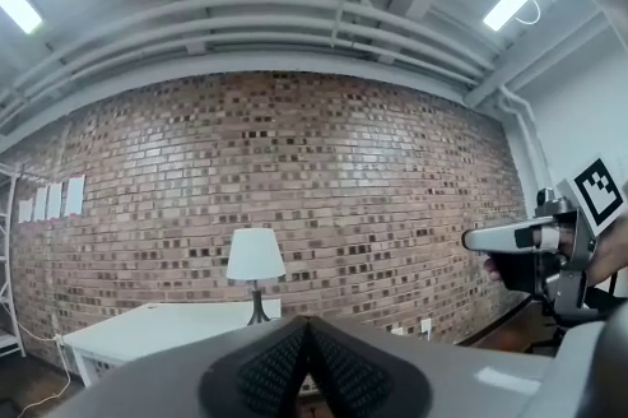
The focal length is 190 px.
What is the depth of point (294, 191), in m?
1.140
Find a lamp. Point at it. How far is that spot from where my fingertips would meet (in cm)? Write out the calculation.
Where the fingertips would meet: pixel (317, 311), depth ≈ 11.0 cm
Lamp: pixel (256, 258), depth ≈ 61.6 cm
Forward = object depth − fingertip depth = 61.6 − 11.0 = 50.6 cm
Right of the fingertips ≈ -16.4 cm
Down from the fingertips ≈ 6.2 cm
Straight-line distance = √(forward² + right² + down²) = √(50.6² + (-16.4)² + 6.2²) = 53.6 cm
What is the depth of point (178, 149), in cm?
106.4
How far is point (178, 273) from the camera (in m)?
0.977
